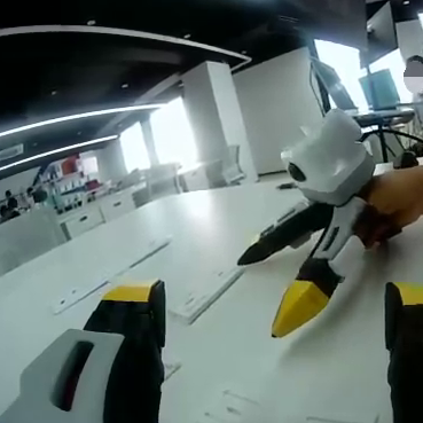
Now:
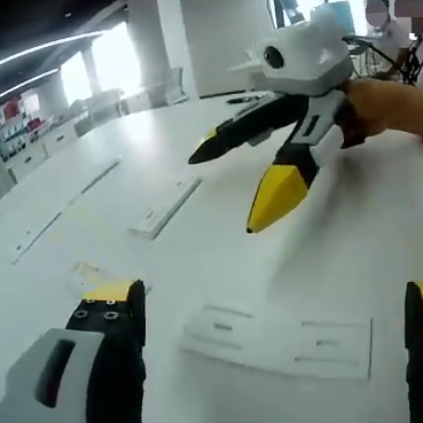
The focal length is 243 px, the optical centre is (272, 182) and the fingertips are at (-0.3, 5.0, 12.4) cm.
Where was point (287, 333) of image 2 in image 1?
out of view
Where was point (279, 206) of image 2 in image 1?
[298, 317]
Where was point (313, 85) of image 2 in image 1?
[334, 196]
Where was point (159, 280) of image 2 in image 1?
[190, 362]
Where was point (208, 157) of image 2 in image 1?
[253, 260]
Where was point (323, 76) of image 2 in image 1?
[341, 186]
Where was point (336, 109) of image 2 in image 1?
[355, 218]
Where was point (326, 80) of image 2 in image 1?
[344, 190]
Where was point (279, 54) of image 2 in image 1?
[299, 170]
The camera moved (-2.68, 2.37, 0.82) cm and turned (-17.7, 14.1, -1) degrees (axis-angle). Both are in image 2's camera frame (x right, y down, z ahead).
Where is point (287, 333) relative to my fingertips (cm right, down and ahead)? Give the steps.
In image 1: out of view, so can't triangulate
Depth by eye: about 12.1 cm
Right of the camera: about 0.9 cm
Down from the camera: about 8.8 cm
Offset = (right, down, depth) - fingertips = (0.9, 8.8, 12.1) - (-0.3, 5.0, 12.4) = (1.2, 3.8, -0.3) cm
Would the fingertips close on that exact spot? no
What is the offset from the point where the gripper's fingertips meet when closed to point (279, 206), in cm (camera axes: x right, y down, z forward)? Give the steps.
In image 1: (298, 317)
Lens distortion: too large to triangulate
Depth by eye: about 16.1 cm
Right of the camera = (x - centre x) * depth / focal length = (279 - 272) * 16.1 / 243 = 0.5 cm
Down from the camera = (y - centre y) * depth / focal length = (206 - 182) * 16.1 / 243 = 1.6 cm
Offset = (right, down, depth) - fingertips = (0.5, 1.6, 16.1) - (-0.3, 5.0, 12.4) = (0.8, -3.4, 3.7) cm
Would the fingertips close on that exact spot? no
